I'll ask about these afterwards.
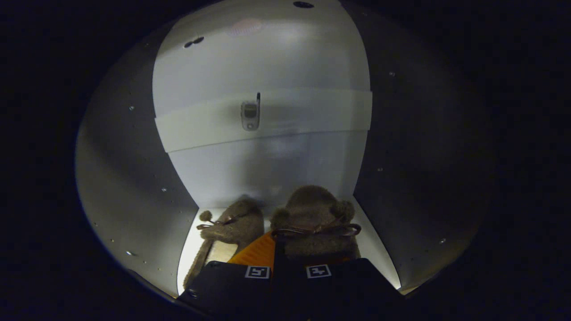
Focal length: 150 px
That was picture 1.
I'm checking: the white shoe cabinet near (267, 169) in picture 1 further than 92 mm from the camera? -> yes
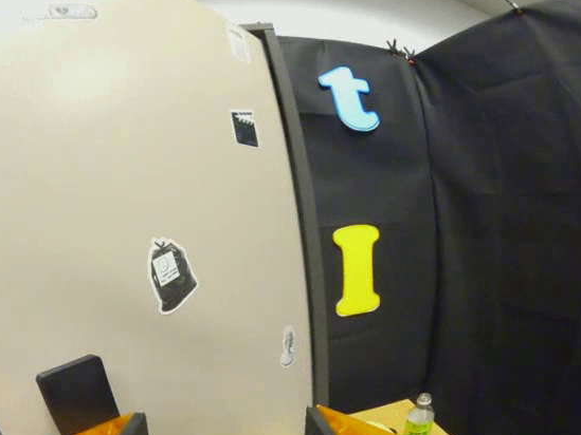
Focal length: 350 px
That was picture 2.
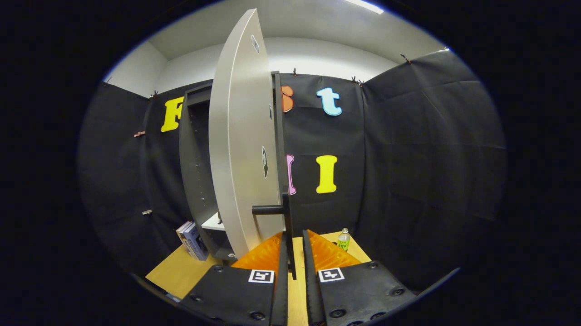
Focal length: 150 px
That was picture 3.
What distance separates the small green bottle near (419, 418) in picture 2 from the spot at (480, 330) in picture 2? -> About 497 mm, straight-line.
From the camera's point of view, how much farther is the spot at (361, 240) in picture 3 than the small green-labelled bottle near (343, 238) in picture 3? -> Around 497 mm, I think.
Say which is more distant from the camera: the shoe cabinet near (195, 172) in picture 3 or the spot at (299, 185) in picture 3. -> Looks like the spot at (299, 185) in picture 3.
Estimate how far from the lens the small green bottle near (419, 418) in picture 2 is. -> I'd say 581 mm.
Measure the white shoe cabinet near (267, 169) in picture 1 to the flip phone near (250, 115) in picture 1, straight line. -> roughly 98 mm
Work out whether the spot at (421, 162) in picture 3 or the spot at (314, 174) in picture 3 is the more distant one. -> the spot at (314, 174) in picture 3
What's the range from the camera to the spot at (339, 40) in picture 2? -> Close to 1051 mm.
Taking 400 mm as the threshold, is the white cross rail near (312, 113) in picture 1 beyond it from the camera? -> no
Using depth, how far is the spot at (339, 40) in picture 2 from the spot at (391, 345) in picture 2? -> About 1193 mm.
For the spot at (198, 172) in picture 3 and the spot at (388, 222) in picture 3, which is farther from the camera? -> The spot at (388, 222) in picture 3, I'd say.
